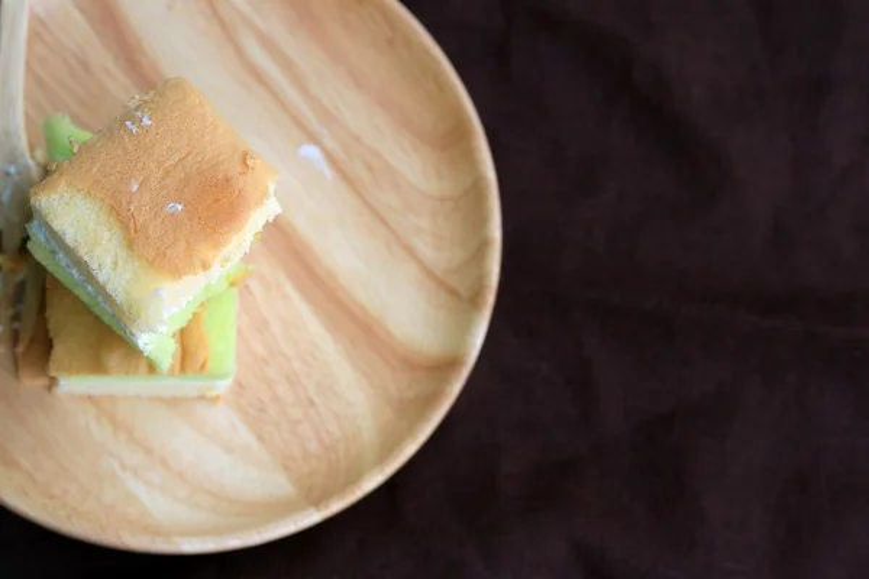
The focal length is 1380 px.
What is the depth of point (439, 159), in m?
0.465
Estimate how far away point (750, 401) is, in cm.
48.2
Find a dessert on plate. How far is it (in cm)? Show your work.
Location: (148, 246)
Edges: (122, 394), (177, 78)
Size in the image = √((177 − 122)² + (394 − 78)²) = 321 px
True size ≈ 9.0 cm
Depth = focal length × true size ÷ size in the image = 1380 × 9.0 ÷ 321 = 38.7 cm
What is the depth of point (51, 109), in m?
0.444
